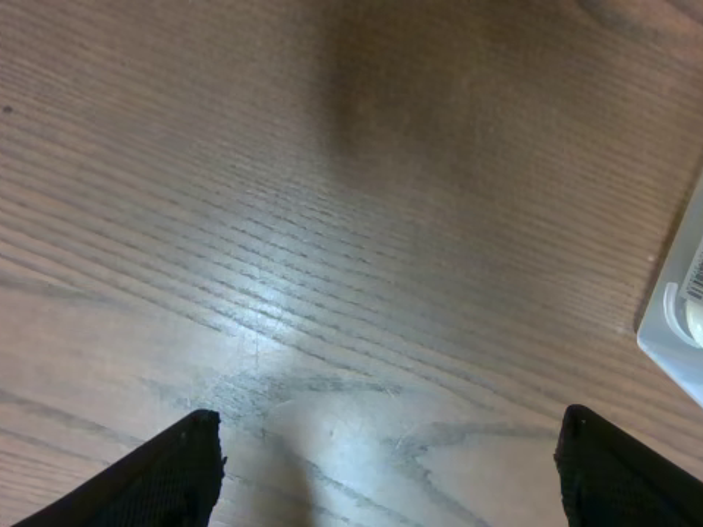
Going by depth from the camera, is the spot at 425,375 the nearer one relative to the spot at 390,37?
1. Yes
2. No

2

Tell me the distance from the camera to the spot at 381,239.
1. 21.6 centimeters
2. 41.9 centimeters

1

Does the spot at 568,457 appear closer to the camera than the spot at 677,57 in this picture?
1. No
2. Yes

2

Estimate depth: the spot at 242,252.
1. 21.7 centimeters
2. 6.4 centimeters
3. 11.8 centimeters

1

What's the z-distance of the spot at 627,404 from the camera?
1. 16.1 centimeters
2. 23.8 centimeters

2

